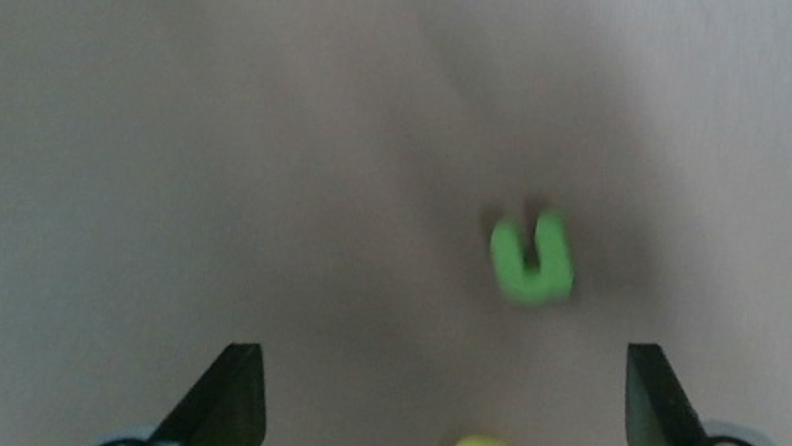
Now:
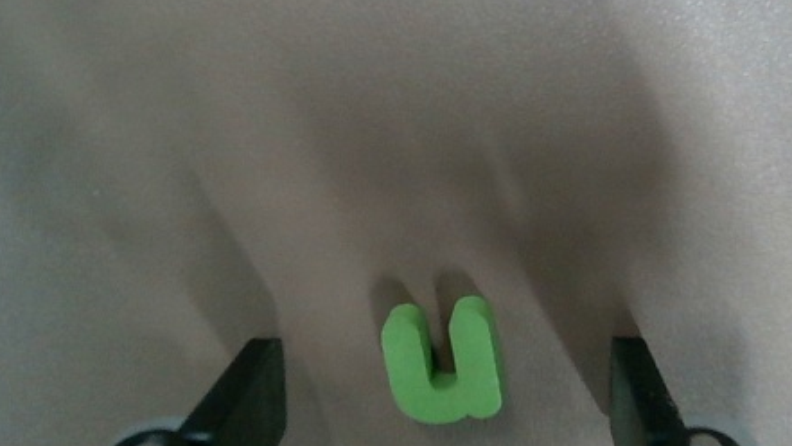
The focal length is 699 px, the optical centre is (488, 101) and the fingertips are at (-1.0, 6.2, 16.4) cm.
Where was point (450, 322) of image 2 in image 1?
[535, 229]
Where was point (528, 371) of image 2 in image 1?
[589, 266]
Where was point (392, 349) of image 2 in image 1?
[497, 253]
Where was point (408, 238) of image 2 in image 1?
[504, 176]
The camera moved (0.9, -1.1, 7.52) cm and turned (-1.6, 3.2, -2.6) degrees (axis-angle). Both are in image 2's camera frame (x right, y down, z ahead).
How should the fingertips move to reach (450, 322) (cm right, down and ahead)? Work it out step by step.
Match in image 1: (535, 229)
Lens distortion: small
Without the rotation = (535, 229) rotated by (1.6, -3.2, 2.6) degrees = (490, 210)
Parallax in y = 210 − 322 = -112 px
Pixels from centre = 210 − 101 = 109 px
Depth = (focal length × move down − pixels from centre × move ahead) ÷ parallax = (699 × (-1.1) − 109 × 7.52) ÷ (-112) = (-768.9 − 819.68) ÷ (-112) = -1588.58 ÷ (-112) = 14.2 cm
Right of the camera = (x − centre x) × depth ÷ focal length = (450 − 488) × 14.2 ÷ 699 = -0.8 cm
Down from the camera = (y − centre y) × depth ÷ focal length = (322 − 101) × 14.2 ÷ 699 = 4.5 cm
Offset = (right, down, depth) − fingertips = (-0.8, 4.5, 14.2) − (-1.0, 6.2, 16.4) = (0.2, -1.7, -2.2) cm
Between the fingers? no
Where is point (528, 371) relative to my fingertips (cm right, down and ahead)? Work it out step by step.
Match in image 1: (589, 266)
Lens distortion: small
Without the rotation = (589, 266) rotated by (1.6, -3.2, 2.6) degrees = (542, 248)
Parallax in y = 248 − 371 = -123 px
Pixels from centre = 248 − 101 = 147 px
Depth = (focal length × move down − pixels from centre × move ahead) ÷ parallax = (699 × (-1.1) − 147 × 7.52) ÷ (-123) = (-768.9 − 1105.44) ÷ (-123) = -1874.34 ÷ (-123) = 15.2 cm
Right of the camera = (x − centre x) × depth ÷ focal length = (528 − 488) × 15.2 ÷ 699 = 0.9 cm
Down from the camera = (y − centre y) × depth ÷ focal length = (371 − 101) × 15.2 ÷ 699 = 5.9 cm
Offset = (right, down, depth) − fingertips = (0.9, 5.9, 15.2) − (-1.0, 6.2, 16.4) = (1.9, -0.3, -1.2) cm
Between the fingers? yes
